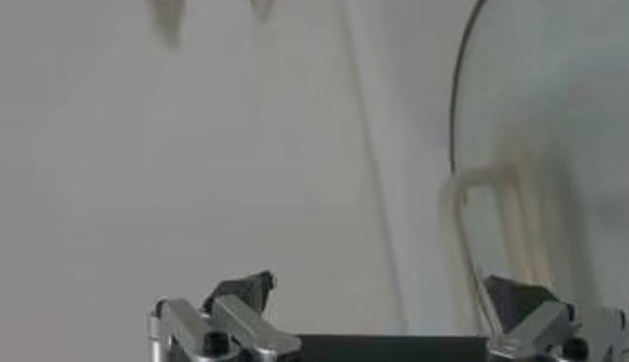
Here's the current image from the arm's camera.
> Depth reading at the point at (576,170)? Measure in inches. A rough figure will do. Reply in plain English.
About 11 inches.
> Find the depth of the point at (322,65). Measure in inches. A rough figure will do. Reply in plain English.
26 inches from the camera.
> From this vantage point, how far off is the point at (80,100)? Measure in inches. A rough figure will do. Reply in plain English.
Approximately 25 inches.
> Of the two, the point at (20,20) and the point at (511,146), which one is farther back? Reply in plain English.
I think the point at (20,20).
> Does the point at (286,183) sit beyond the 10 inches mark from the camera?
yep
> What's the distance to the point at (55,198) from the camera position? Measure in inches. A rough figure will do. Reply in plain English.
Depth: 25 inches.
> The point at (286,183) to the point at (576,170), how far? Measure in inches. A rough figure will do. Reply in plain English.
It comes to 16 inches.
